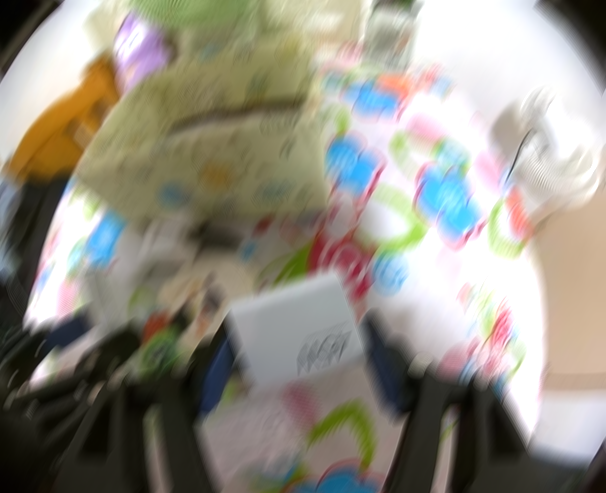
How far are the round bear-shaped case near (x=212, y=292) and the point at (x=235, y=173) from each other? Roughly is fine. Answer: The Euclidean distance from the round bear-shaped case near (x=212, y=292) to the point at (x=235, y=173) measures 9 cm.
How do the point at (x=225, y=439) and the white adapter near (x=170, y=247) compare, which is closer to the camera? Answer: Depth-wise, of the point at (x=225, y=439) and the white adapter near (x=170, y=247), the nearer is the point at (x=225, y=439).
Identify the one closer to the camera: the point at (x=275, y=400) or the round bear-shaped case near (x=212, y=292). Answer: Between the point at (x=275, y=400) and the round bear-shaped case near (x=212, y=292), the one more in the foreground is the point at (x=275, y=400).
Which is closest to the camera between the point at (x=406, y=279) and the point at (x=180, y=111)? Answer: Out of the point at (x=406, y=279) and the point at (x=180, y=111), closest to the camera is the point at (x=406, y=279).
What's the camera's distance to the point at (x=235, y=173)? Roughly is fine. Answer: In camera coordinates, the point at (x=235, y=173) has a depth of 12 cm.
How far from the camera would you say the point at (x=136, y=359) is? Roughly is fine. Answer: The point at (x=136, y=359) lies at roughly 15 cm from the camera.
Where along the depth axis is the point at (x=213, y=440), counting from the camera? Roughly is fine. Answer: From the look of it, the point at (x=213, y=440) is 11 cm from the camera.
